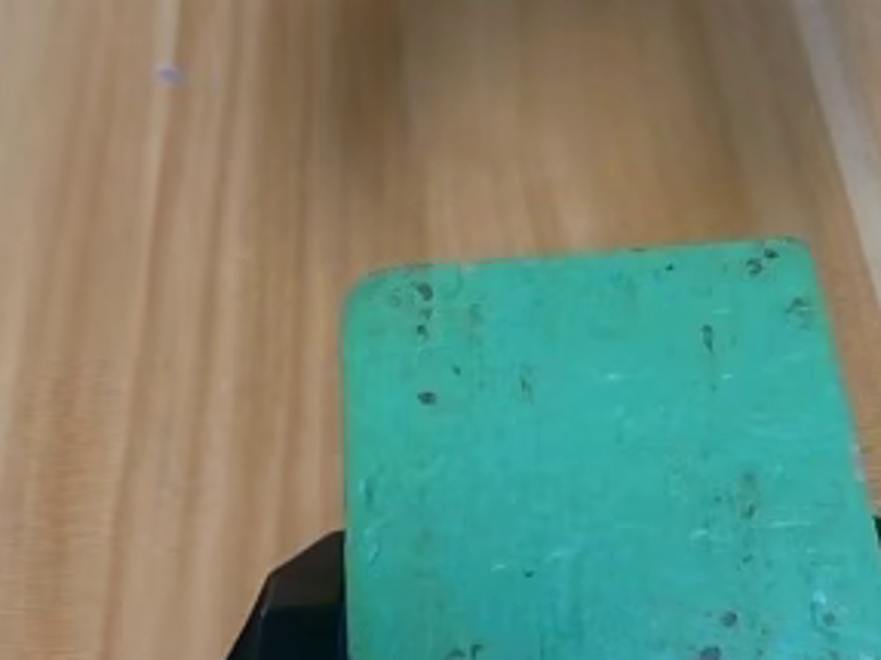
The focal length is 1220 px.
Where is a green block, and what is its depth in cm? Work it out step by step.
Position in the image: (618, 587)
Edges: (347, 552), (870, 511)
Apparent size = sqrt((870 - 347)**2 + (552 - 511)**2) = 525 px
Physical size ~ 4.0 cm
Depth = focal length * physical size / apparent size = 1220 * 4.0 / 525 = 9.3 cm
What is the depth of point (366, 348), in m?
0.100
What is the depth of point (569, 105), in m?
0.250
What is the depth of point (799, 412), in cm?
9.5
